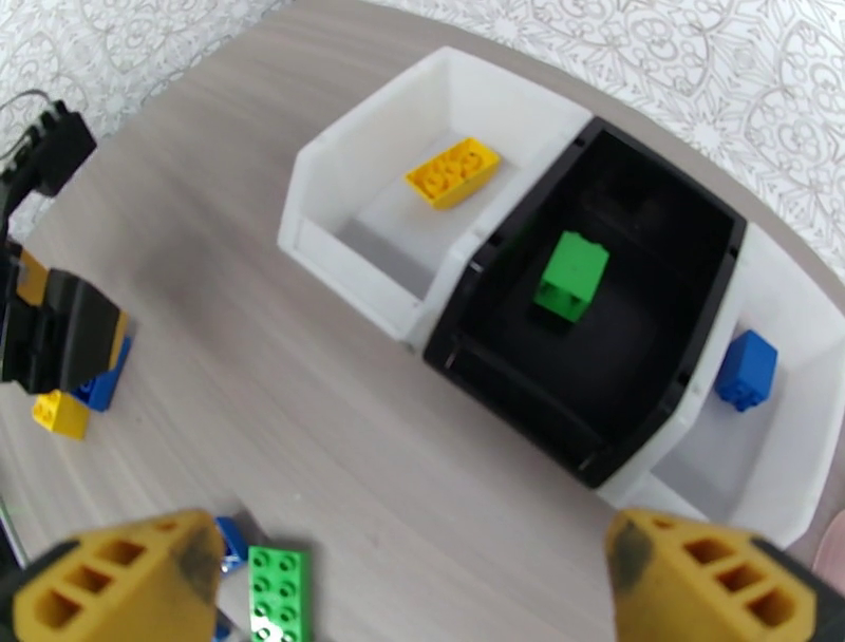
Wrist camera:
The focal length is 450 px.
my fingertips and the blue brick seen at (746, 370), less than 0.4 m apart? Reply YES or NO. YES
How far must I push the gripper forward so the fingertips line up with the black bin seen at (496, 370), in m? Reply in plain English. 0.127 m along the approach axis.
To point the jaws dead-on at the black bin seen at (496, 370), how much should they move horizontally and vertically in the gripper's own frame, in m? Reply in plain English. The alignment correction needed for the black bin seen at (496, 370) in the gripper frame is 0.037 m to the right and 0.036 m down.
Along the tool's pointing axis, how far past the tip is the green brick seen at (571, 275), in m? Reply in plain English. 0.174 m forward.
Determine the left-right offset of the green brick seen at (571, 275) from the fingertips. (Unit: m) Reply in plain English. About 0.087 m to the right.
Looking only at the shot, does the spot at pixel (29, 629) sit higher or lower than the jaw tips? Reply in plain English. In the shot, the spot at pixel (29, 629) appears lower than the jaw tips.
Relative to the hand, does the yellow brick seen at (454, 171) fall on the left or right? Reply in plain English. I'd say right.
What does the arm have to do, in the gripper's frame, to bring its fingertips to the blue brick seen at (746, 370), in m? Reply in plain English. The fingertips will meet the blue brick seen at (746, 370) after a gripper-frame move of 0.203 m to the right, 0.039 m down and 0.120 m forward.
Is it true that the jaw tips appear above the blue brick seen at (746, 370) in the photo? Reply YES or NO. NO.
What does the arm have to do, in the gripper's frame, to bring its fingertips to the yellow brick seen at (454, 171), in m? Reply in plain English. You'd move 0.024 m to the right, 0.043 m up and 0.258 m forward.
